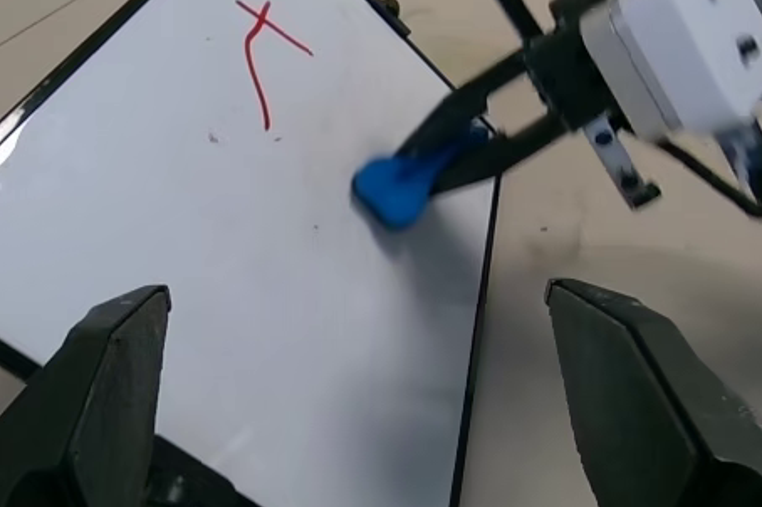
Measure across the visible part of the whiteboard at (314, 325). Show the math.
Real size ≈ 19.3 cm
Endpoints: (73, 73), (453, 471)
Apparent size = √((453 − 73)² + (471 − 73)²) = 550 px
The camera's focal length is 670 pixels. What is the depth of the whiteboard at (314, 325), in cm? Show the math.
Depth = focal length × real size / apparent size = 670 × 19.3 / 550 = 23.5 cm
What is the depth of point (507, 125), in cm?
41.6
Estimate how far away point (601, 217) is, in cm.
35.7
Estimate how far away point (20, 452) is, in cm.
7.7
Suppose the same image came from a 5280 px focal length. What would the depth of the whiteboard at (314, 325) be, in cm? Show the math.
Depth = focal length × real size / apparent size = 5280 × 19.3 / 550 = 185.3 cm
